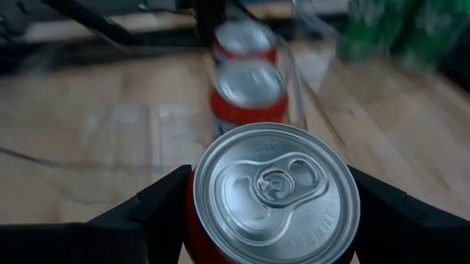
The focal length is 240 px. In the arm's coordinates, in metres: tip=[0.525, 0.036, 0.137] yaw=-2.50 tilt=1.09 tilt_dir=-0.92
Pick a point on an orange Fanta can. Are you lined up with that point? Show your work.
Orange Fanta can: pixel (275, 194)
Spot straight below the gripper: (261, 174)
Error right in the image ≈ 0.003 m
Error up in the image ≈ -0.020 m
Image right, in the arm's axes = (cos(yaw), sin(yaw)) = (cos(-2.50), sin(-2.50)) = (-0.801, -0.598)
Image up, in the arm's axes = (-sin(yaw), cos(yaw)) = (0.598, -0.801)
Move = error right · image right + error up · image up = 0.003 · (-0.801, -0.598) + (-0.020) · (0.598, -0.801) = (-0.014, 0.014) m
Target = tip + move = (0.525, 0.036) + (-0.014, 0.014) = (0.511, 0.050) m
Length of the move = √((-0.014)² + 0.014²) = 0.01980 m
Lined up (within 0.02 m)? 0.01980 < 0.02, so yes
